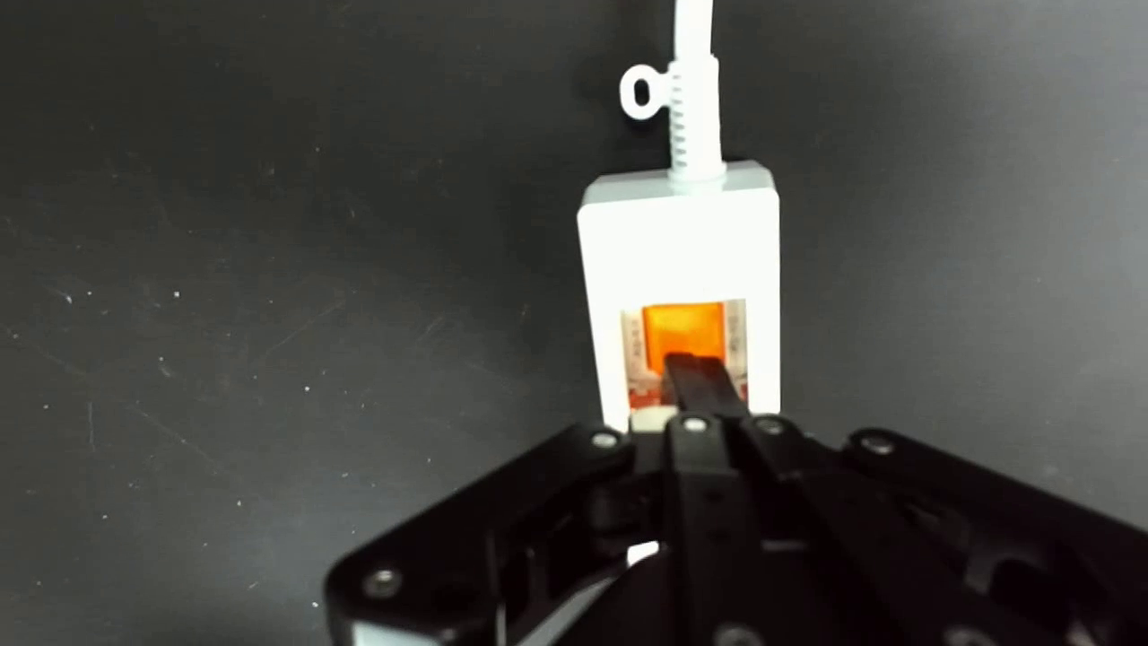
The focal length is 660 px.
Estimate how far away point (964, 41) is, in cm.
17.3
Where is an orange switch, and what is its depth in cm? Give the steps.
Location: (683, 326)
Edges: (646, 341), (724, 332)
Apparent size = sqrt((724 - 646)**2 + (341 - 332)**2) = 79 px
Physical size ~ 2.1 cm
Depth = focal length * physical size / apparent size = 660 * 2.1 / 79 = 17.5 cm
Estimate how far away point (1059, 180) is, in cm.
18.4
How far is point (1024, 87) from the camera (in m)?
0.17
